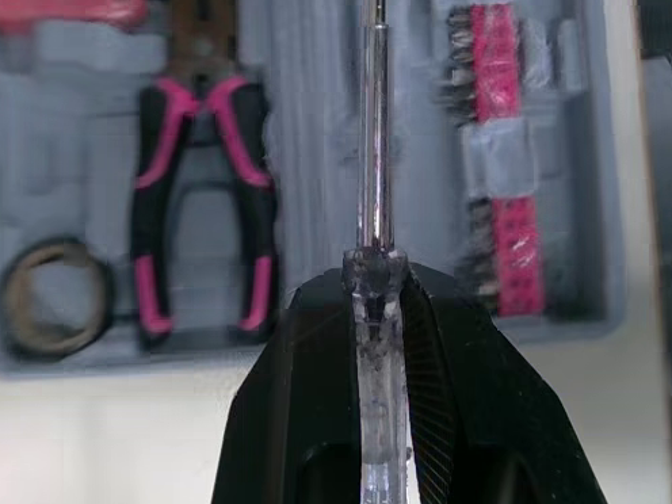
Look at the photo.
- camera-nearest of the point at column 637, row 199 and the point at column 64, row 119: point at column 64, row 119
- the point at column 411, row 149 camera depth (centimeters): 21.6
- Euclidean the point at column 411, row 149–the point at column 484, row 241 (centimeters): 4.8
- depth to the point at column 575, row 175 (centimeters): 22.5
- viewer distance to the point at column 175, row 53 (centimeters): 20.1
